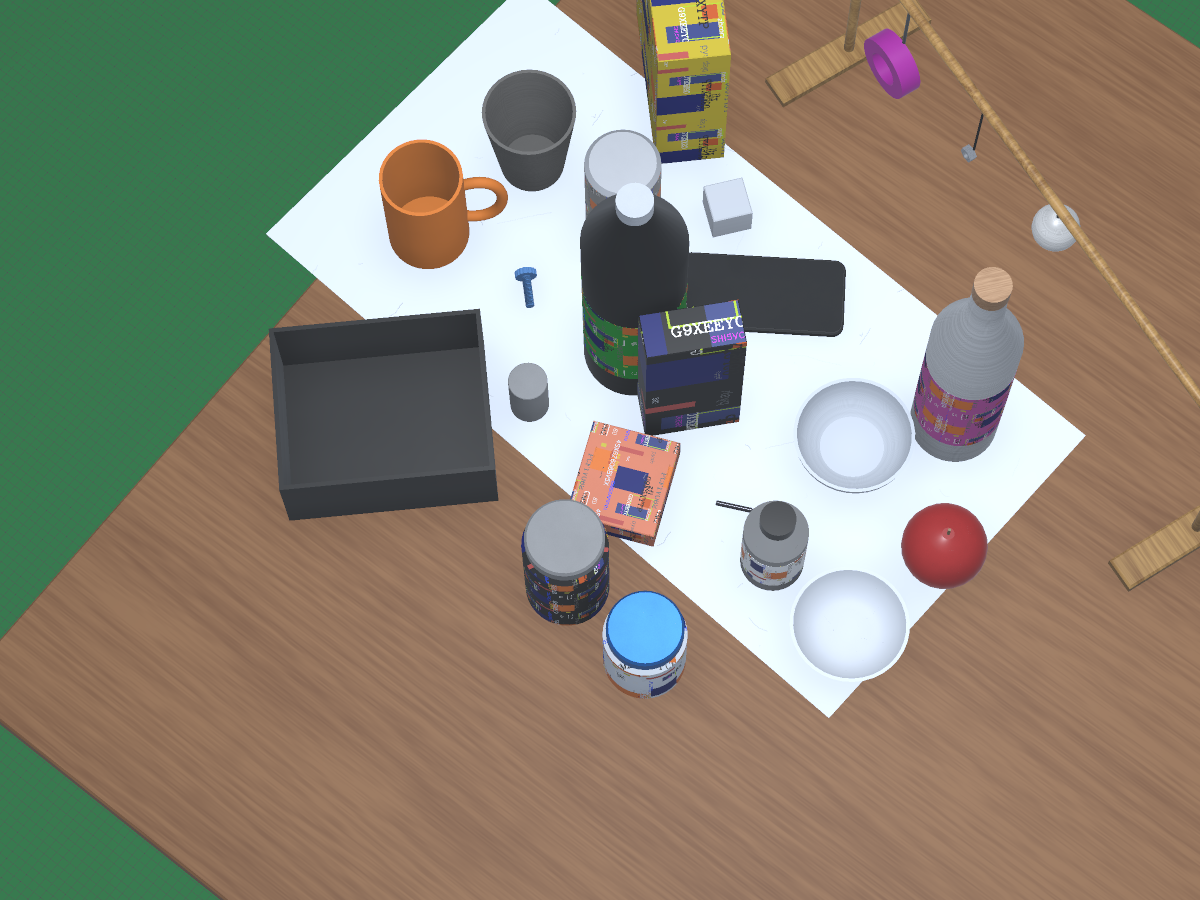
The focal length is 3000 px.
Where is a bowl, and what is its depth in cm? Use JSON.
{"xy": [854, 435], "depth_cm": 259.1}
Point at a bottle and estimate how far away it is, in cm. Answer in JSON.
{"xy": [774, 545], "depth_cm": 246.4}
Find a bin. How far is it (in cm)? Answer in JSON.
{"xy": [382, 414], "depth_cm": 260.3}
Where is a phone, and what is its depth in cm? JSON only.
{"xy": [772, 291], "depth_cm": 263.3}
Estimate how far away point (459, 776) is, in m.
2.496
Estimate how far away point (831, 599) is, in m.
2.539
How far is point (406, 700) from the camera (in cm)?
251.9
